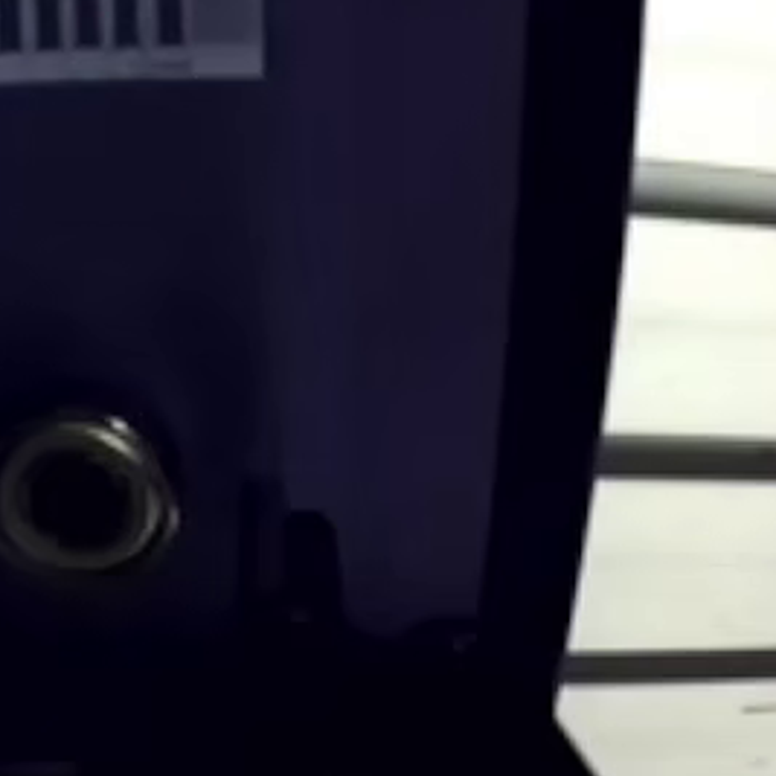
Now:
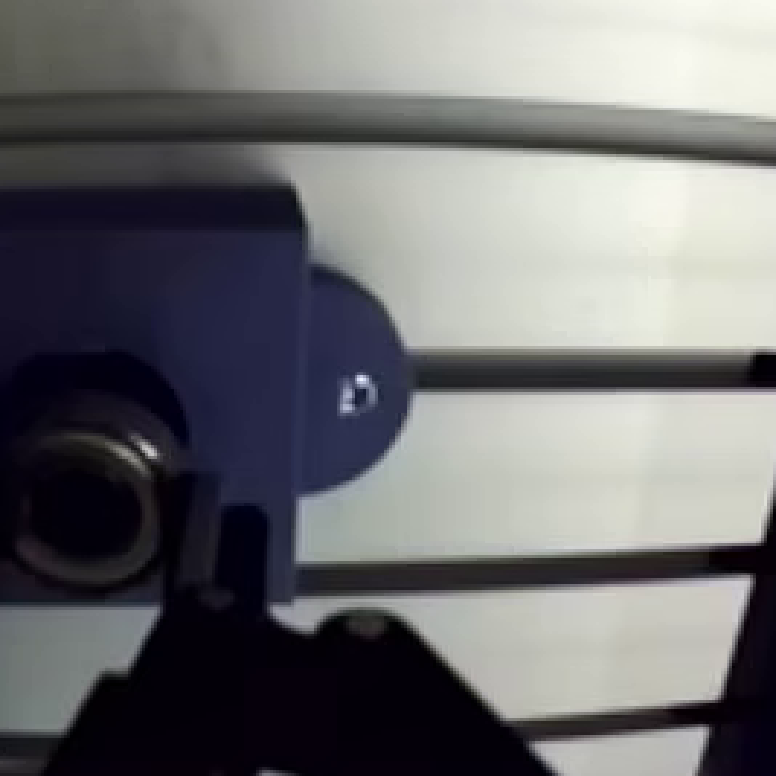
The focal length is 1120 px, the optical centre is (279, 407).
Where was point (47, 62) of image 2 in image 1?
out of view
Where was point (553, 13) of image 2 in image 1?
out of view
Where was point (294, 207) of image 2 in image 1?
out of view
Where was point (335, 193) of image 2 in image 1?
out of view
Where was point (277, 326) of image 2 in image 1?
out of view
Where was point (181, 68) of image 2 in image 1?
out of view
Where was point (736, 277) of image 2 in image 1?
out of view
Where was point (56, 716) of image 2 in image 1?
out of view
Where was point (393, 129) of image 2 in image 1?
out of view
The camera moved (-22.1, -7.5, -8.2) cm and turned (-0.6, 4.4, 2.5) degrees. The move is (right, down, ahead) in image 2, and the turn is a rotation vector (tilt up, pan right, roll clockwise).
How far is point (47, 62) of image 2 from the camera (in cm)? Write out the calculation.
Same point in image 1: out of view, so can't triangulate
Depth ≈ 18.7 cm
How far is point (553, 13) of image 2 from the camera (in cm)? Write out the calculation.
Same point in image 1: out of view, so can't triangulate
Depth ≈ 18.8 cm
